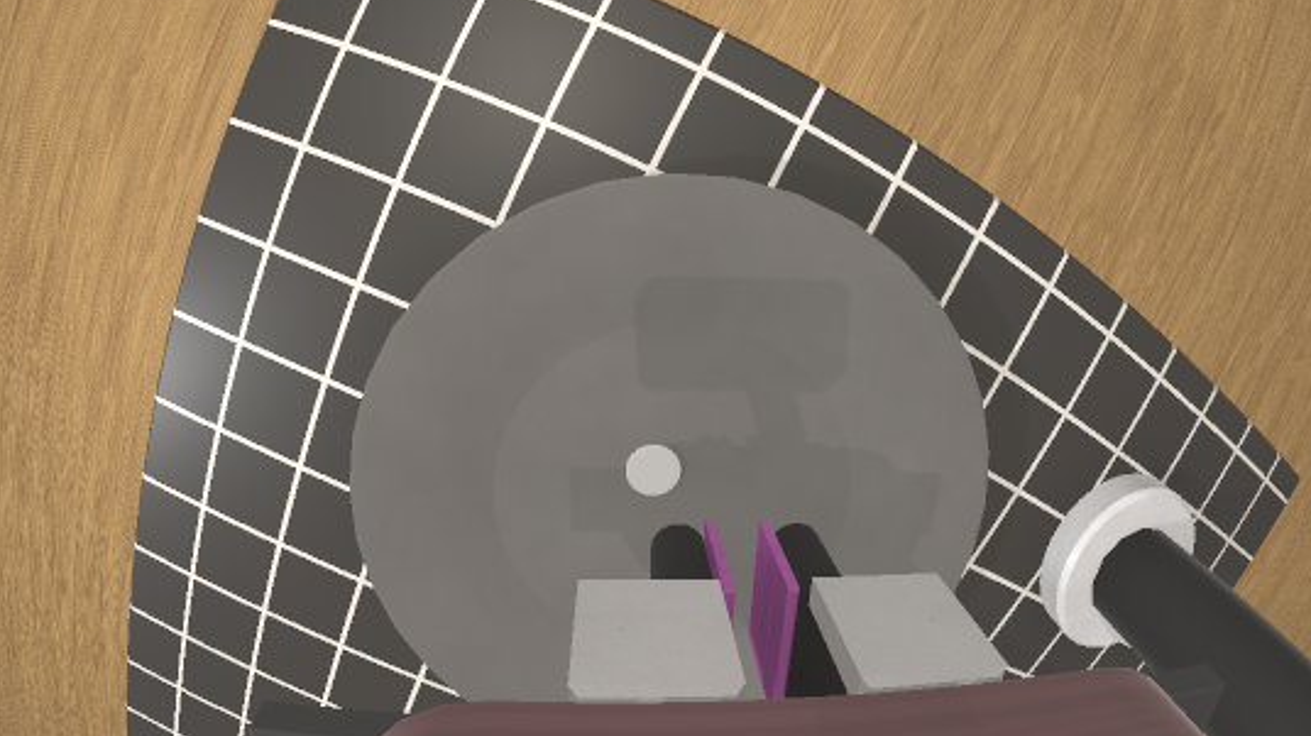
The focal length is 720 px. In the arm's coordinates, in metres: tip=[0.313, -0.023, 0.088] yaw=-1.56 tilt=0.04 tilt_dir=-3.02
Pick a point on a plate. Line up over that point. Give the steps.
Plate: at (678, 360)
Where the gripper would land: (671, 366)
Offset right in the image ~ 0.002 m
Offset up in the image ~ 0.002 m
Image right, in the arm's axes = (cos(yaw), sin(yaw)) = (cos(-1.56), sin(-1.56)) = (0.011, -1.000)
Image up, in the arm's axes = (-sin(yaw), cos(yaw)) = (1.000, 0.011)
Move = offset right * image right + offset up * image up = 0.002 * (0.011, -1.000) + 0.002 * (1.000, 0.011) = (0.002, -0.002) m
Target = tip + move = (0.313, -0.023) + (0.002, -0.002) = (0.315, -0.025) m
Distance to move = sqrt(0.002**2 + (-0.002)**2) = 0.003 m
Lined up already (within 0.02 m)? 0.003 < 0.02, so yes
